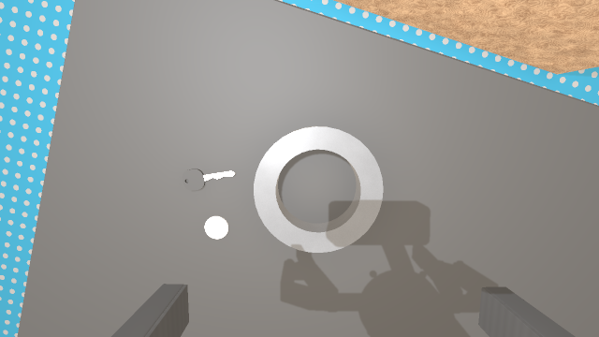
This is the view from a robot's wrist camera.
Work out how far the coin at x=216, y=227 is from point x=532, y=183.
Roughly 309 mm.
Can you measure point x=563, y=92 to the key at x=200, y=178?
My estimate is 1355 mm.
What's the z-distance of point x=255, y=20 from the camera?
Close to 262 mm.
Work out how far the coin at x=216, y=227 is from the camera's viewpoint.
Maybe 291 mm.
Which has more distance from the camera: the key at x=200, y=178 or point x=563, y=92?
The farther one is point x=563, y=92.
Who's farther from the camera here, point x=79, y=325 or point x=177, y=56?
Point x=79, y=325 is the more distant one.
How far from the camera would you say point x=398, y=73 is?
Around 267 mm.
